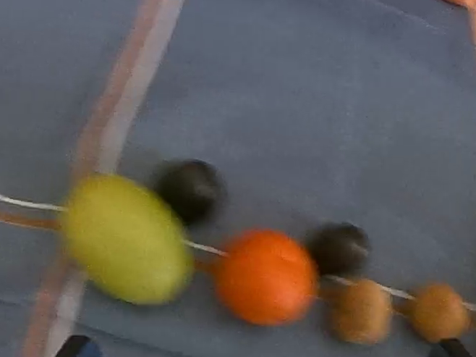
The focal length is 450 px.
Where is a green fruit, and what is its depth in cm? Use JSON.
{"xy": [129, 246], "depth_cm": 14.1}
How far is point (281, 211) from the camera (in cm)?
18.9
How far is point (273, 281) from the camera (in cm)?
15.3
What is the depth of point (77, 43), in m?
0.193
